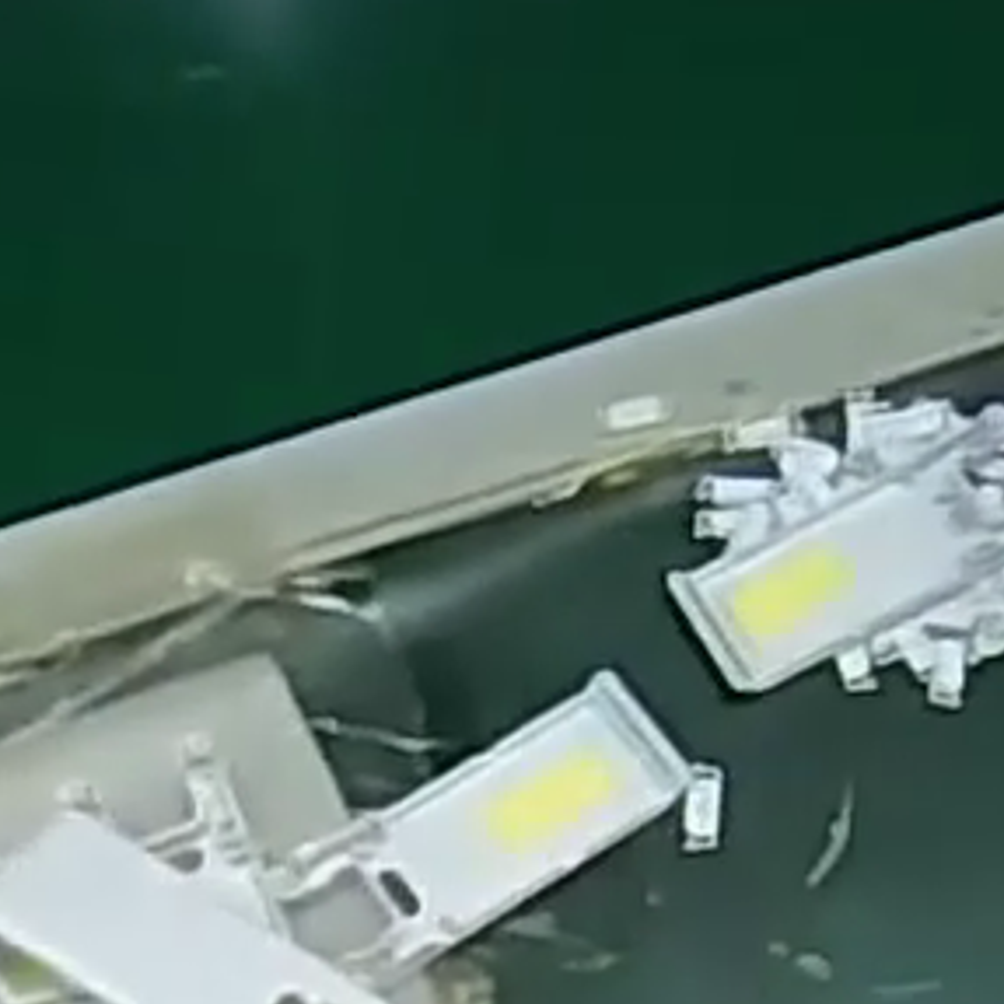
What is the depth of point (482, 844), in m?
0.590
